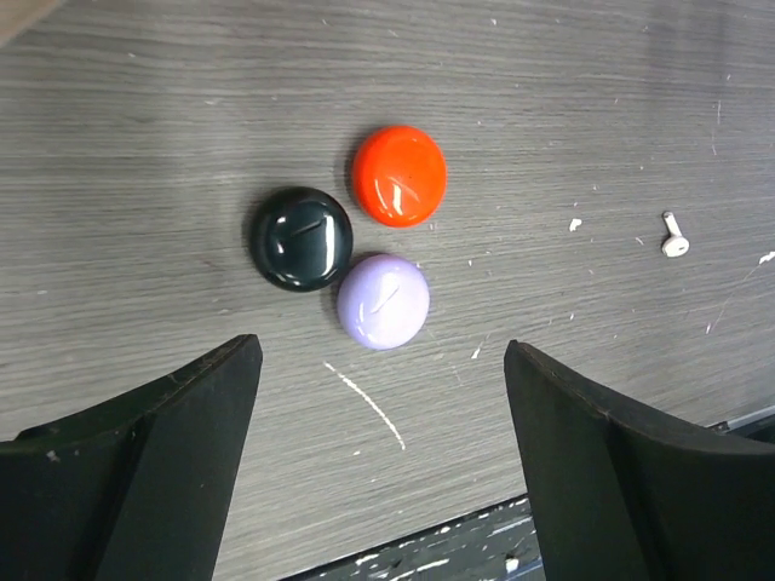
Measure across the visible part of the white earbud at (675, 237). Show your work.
Physical size ≈ 2.5 cm
Edges: (675, 222), (675, 257)
Size in pixels = 257 - 222 = 35 px
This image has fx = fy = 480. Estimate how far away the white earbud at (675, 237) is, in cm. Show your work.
Distance from the camera = focal length · physical size / size in pixels = 480 · 2.5 / 35 = 34.3 cm
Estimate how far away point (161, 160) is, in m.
0.201
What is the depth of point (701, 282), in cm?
37.6
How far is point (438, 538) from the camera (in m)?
0.311
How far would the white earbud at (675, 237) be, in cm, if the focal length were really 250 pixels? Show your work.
Distance from the camera = focal length · physical size / size in pixels = 250 · 2.5 / 35 = 17.9 cm
